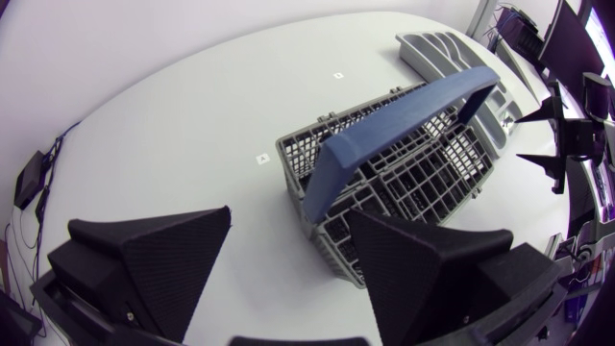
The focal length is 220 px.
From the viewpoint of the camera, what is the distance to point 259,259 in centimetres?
25.6

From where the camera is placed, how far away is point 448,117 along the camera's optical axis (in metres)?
0.211

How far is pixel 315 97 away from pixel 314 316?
1.154 ft

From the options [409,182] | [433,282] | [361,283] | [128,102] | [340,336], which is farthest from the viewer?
[128,102]

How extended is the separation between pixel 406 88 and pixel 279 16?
46.2 centimetres

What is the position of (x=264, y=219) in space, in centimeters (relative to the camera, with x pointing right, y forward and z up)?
(-4.5, 28.3, -8.4)

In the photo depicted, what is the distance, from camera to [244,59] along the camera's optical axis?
45.1cm

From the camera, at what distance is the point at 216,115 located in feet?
1.217

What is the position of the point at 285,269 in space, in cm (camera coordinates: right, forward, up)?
(-1.6, 25.0, -14.3)

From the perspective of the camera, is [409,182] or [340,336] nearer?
[409,182]

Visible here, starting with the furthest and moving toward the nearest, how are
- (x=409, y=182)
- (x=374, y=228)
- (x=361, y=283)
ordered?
(x=409, y=182)
(x=361, y=283)
(x=374, y=228)

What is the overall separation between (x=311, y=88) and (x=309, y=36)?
206 millimetres

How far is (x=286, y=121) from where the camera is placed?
1.185ft

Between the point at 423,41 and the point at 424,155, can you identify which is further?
the point at 423,41

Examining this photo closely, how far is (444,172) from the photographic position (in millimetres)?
183

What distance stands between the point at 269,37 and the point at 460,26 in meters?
1.239

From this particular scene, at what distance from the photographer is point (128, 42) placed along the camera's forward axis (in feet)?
1.153

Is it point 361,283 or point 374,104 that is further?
point 374,104

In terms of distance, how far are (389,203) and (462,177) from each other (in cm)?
9.2

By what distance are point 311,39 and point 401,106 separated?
47.2 centimetres

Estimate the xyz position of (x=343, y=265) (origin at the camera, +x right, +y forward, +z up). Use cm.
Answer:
(3.4, 14.9, -8.3)

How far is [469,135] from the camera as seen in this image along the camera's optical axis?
8.09 inches

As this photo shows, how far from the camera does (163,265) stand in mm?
52
